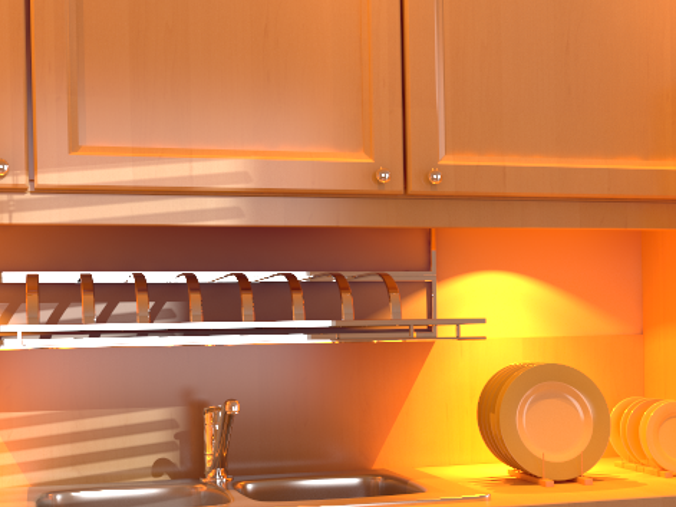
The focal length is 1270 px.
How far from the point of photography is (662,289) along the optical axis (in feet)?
8.25

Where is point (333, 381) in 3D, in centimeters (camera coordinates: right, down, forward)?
(-1, 25, 244)

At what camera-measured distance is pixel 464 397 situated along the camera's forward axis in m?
2.50

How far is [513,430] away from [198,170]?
2.22ft

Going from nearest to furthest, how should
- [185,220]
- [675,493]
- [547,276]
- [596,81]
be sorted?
1. [675,493]
2. [185,220]
3. [596,81]
4. [547,276]

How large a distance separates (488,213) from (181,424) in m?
0.69

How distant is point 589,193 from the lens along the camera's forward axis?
2.23 m

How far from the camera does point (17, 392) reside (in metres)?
2.31

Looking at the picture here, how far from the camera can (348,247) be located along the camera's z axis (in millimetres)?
2471

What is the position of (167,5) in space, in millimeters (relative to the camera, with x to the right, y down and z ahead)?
(-269, -393, 2099)

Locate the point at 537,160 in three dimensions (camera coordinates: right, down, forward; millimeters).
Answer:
(349, -163, 2221)

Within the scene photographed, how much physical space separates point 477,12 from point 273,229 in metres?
0.56

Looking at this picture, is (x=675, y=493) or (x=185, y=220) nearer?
(x=675, y=493)

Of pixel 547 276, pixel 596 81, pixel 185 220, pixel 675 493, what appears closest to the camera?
pixel 675 493

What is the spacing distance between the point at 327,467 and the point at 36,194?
0.77 meters

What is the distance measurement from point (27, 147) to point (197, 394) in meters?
0.59

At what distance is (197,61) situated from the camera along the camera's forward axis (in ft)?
6.91

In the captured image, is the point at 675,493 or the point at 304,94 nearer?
the point at 675,493

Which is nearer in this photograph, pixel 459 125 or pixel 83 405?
pixel 459 125

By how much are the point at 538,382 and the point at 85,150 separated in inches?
33.1

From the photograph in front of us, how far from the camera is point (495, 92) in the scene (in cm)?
222

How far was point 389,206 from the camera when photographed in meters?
2.18

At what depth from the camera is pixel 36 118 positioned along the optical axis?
203 centimetres
